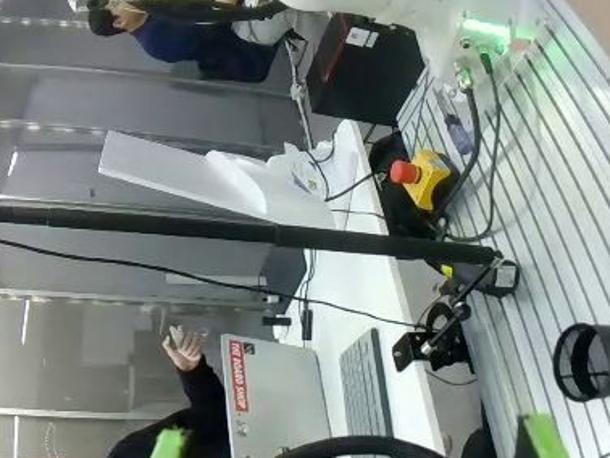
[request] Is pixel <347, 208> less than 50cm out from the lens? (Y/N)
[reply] N
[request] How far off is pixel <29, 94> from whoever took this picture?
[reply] 351cm
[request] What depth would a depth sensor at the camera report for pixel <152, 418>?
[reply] 254cm
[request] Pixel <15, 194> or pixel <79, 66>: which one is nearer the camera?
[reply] pixel <15, 194>
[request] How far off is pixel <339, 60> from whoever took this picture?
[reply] 219cm
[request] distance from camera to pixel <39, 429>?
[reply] 230cm
